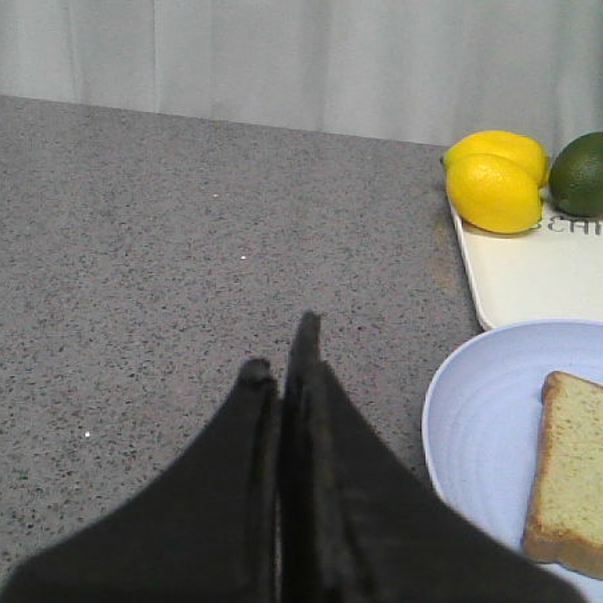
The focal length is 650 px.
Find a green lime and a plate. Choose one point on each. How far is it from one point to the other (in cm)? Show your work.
Green lime: pixel (592, 174), depth: about 54.7 cm
Plate: pixel (483, 398), depth: about 36.4 cm
Gap across the image: about 20.6 cm
Depth gap = 54.7 - 36.4 = 18.3 cm
Total distance = sqrt(gap across the image^2 + depth gap^2) = sqrt(20.6^2 + 18.3^2) = 27.6 cm
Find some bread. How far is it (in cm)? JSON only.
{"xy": [592, 522], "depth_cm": 28.4}
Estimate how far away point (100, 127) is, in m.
0.685
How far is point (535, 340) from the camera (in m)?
0.390
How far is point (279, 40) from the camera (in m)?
0.675
